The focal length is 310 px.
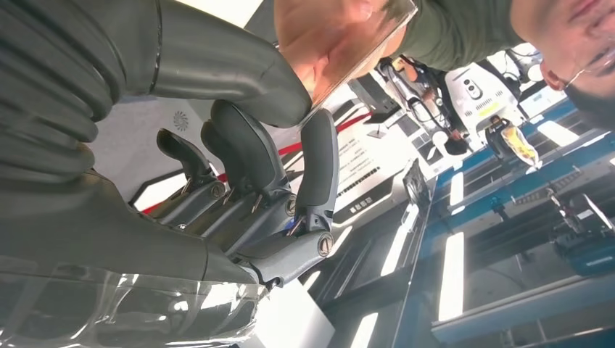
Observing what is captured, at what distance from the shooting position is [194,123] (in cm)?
139.9
